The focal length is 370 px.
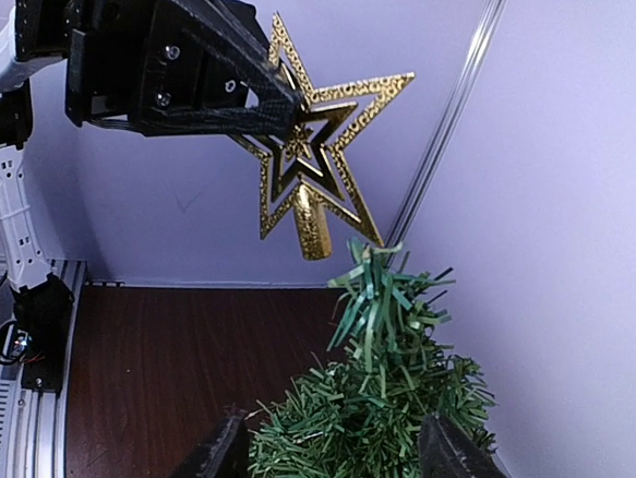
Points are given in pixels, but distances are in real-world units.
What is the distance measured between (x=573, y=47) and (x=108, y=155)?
860mm

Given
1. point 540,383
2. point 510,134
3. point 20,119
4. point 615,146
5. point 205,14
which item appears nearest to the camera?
point 205,14

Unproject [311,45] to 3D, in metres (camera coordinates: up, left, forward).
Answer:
(0.341, 0.013, 0.592)

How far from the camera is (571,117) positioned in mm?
512

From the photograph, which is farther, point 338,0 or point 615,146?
point 338,0

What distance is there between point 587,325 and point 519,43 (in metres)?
0.551

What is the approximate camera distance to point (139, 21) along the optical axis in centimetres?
12.0

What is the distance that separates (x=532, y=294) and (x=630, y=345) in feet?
0.683

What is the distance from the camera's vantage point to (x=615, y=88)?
0.428 m

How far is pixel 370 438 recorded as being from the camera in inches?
5.45

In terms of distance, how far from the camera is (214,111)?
137mm

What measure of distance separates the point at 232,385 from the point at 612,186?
70.0cm

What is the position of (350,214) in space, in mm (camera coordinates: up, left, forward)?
(9, -11, 128)

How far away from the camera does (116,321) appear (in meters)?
0.596

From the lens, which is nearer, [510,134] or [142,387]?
[142,387]

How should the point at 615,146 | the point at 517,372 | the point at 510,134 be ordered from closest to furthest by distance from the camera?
the point at 615,146
the point at 517,372
the point at 510,134

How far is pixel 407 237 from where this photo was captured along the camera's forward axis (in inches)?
35.95

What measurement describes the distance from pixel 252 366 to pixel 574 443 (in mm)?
590

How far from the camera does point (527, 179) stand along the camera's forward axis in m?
0.603

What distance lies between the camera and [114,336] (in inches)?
22.36

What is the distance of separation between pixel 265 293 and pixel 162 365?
29.4 centimetres

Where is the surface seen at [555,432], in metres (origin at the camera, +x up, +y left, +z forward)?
(-0.342, -0.415, 0.494)

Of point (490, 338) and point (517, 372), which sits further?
point (490, 338)
